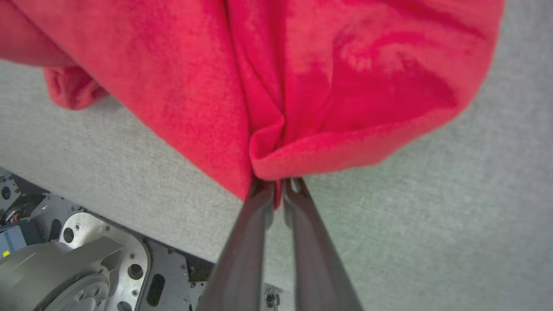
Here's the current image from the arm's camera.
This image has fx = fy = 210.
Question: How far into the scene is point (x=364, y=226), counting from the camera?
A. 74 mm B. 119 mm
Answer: B. 119 mm

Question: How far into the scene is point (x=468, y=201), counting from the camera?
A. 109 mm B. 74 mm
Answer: A. 109 mm

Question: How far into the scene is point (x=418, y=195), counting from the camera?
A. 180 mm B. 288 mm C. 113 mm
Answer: C. 113 mm

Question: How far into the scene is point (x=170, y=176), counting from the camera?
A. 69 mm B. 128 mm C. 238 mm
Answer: B. 128 mm

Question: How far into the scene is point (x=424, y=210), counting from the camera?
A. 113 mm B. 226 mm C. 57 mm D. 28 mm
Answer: A. 113 mm

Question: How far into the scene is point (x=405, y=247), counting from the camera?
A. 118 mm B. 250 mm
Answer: A. 118 mm

